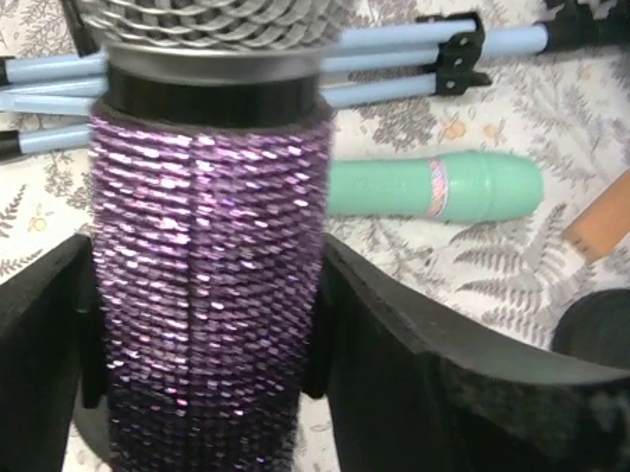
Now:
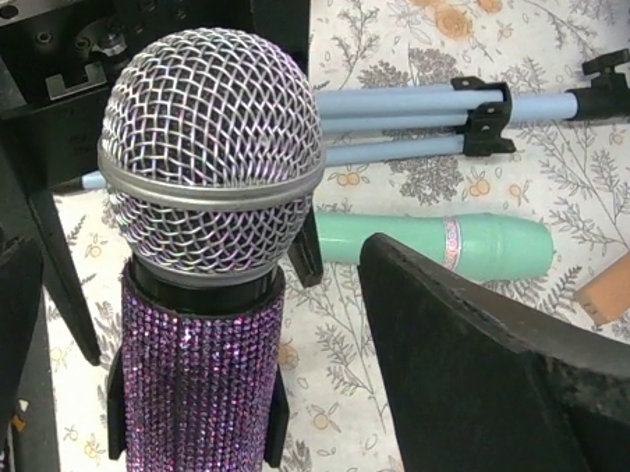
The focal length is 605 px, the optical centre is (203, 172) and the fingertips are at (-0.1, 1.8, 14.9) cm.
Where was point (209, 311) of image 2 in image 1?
[237, 121]
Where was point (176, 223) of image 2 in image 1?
out of view
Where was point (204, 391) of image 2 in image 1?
[238, 256]
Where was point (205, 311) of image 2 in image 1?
[230, 121]
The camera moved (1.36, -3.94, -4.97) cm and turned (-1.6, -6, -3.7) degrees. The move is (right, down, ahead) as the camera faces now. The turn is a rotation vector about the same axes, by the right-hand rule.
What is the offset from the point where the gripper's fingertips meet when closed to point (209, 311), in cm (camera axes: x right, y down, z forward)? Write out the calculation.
In image 1: (237, 121)
Lens distortion: small
Corrected for the turn = (237, 121) rotated by (1.6, 6, 3.7) degrees = (305, 108)
Shift in y = 108 - 311 = -203 px
Pixels from centre = 108 - 172 = -64 px
Depth = (focal length * move down - pixels from centre * move ahead) / shift = (605 * (-3.94) - (-64) * (-4.97)) / (-203) = (-2383.7 - 318.08) / (-203) = -2701.78 / (-203) = 13.3 cm
Right of the camera = (x - centre x) * depth / focal length = (209 - 203) * 13.3 / 605 = 0.1 cm
Down from the camera = (y - centre y) * depth / focal length = (311 - 172) * 13.3 / 605 = 3.1 cm
From the fingertips = (right, down, depth) - fingertips = (0.1, 3.1, 13.3) - (-0.1, 1.8, 14.9) = (0.2, 1.3, -1.6) cm
Is that point where the fingertips would close? yes
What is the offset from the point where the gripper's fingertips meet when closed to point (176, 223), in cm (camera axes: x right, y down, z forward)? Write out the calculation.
In image 1: out of view, so can't triangulate
Depth ≈ 12.0 cm
Right of the camera = (x - centre x) * depth / focal length = (176 - 203) * 12.0 / 605 = -0.5 cm
Down from the camera = (y - centre y) * depth / focal length = (223 - 172) * 12.0 / 605 = 1.0 cm
From the fingertips = (right, down, depth) - fingertips = (-0.5, 1.0, 12.0) - (-0.1, 1.8, 14.9) = (-0.4, -0.8, -2.9) cm
Is that point where the fingertips would close? no
